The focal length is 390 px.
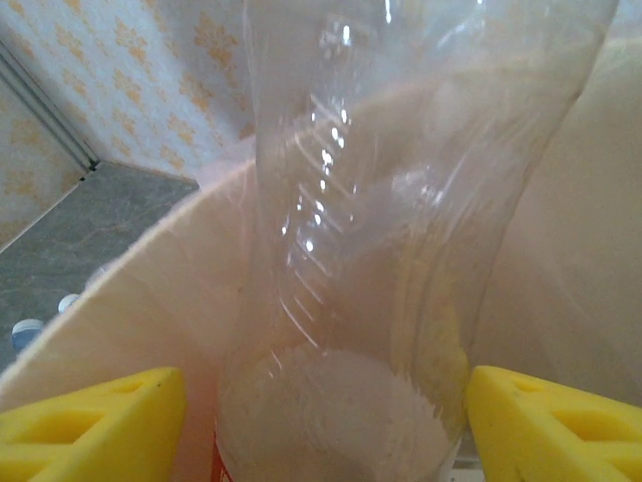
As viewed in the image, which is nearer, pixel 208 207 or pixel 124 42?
pixel 208 207

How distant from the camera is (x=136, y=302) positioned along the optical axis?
0.295 feet

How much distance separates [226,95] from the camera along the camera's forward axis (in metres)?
0.45

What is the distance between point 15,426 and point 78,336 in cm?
2.1

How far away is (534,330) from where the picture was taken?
0.524 feet

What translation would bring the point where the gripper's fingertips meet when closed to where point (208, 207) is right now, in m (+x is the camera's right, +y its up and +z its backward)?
(-0.030, 0.043, -0.005)

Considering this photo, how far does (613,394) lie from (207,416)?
17.2cm

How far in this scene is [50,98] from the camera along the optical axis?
0.70 metres

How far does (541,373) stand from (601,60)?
0.440 feet

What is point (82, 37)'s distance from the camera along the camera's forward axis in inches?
20.03

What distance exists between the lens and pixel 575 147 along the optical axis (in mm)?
108

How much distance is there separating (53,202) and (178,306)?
0.84 metres

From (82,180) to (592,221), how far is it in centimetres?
85.6

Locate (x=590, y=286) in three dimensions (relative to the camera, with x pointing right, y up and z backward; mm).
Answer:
(95, -17, -139)

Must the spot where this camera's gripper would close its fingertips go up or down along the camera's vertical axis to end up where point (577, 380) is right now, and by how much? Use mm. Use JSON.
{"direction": "down", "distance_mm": 28}

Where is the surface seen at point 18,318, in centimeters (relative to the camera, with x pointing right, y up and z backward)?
(-42.0, -11.1, -53.1)

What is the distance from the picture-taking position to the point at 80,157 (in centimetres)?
77.9

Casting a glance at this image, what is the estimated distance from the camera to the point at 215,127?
508 millimetres

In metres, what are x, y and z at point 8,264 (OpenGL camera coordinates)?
(-0.503, -0.043, -0.617)

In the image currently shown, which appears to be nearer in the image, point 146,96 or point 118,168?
point 146,96

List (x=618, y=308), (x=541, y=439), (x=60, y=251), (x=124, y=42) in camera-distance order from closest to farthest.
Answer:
1. (x=541, y=439)
2. (x=618, y=308)
3. (x=124, y=42)
4. (x=60, y=251)

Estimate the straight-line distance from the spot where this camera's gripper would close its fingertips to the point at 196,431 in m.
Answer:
0.04

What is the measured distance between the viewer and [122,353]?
0.09 metres

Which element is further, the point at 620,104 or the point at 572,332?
the point at 572,332

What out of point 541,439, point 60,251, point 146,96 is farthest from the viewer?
point 60,251

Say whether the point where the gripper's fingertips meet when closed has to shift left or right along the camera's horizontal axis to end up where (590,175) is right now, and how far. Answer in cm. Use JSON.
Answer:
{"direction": "right", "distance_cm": 7.6}
